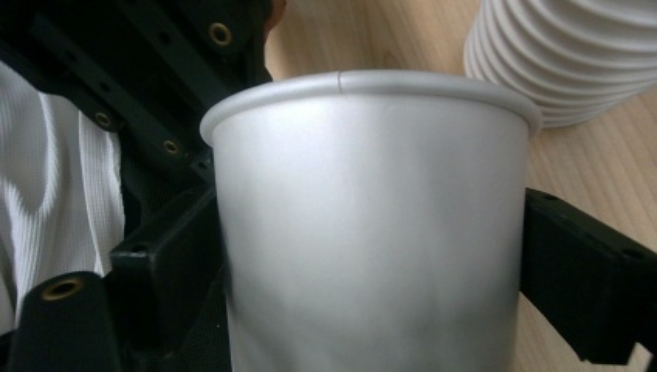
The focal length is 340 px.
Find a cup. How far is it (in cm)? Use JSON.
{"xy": [372, 225], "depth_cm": 6.1}
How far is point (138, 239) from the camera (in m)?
0.066
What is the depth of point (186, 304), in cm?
7.2
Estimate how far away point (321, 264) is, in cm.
6.3
